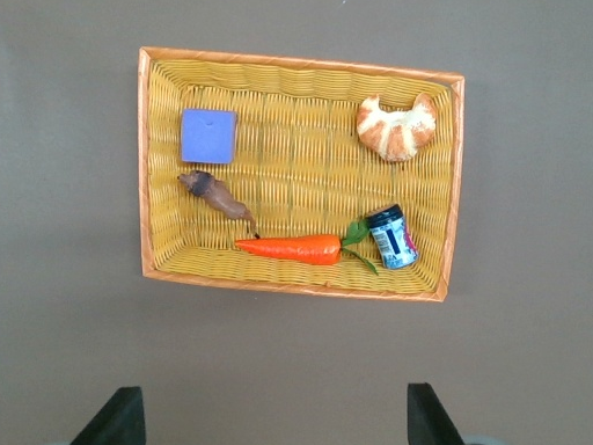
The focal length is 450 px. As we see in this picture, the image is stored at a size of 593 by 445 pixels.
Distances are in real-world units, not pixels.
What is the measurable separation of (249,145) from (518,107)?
36.8 cm

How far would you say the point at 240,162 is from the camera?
612mm

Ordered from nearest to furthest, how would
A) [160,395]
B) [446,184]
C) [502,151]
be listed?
[446,184]
[502,151]
[160,395]

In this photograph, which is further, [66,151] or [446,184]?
[66,151]

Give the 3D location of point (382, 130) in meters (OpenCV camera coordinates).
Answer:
(0.108, -0.115, 0.560)

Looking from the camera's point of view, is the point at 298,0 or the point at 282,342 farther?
the point at 282,342

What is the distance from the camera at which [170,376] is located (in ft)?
2.151

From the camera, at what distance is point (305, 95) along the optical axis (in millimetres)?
593

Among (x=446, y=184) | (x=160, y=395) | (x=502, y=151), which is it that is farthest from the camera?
(x=160, y=395)

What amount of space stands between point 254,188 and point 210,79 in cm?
15.1

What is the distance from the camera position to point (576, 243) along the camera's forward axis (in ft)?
2.038

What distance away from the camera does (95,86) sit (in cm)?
61.0

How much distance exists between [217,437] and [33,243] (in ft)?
1.270

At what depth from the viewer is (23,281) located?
644mm

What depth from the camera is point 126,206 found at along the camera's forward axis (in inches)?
24.75

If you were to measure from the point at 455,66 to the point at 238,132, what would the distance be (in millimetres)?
305

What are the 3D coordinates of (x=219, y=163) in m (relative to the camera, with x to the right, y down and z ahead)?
(-0.104, -0.079, 0.608)

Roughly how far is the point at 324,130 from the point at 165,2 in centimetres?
26.9

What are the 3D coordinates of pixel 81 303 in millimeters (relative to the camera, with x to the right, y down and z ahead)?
(-309, 116, 646)

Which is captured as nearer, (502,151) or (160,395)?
(502,151)

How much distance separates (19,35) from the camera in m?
0.604

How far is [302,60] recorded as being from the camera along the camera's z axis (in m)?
0.528

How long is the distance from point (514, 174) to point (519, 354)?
0.860 ft
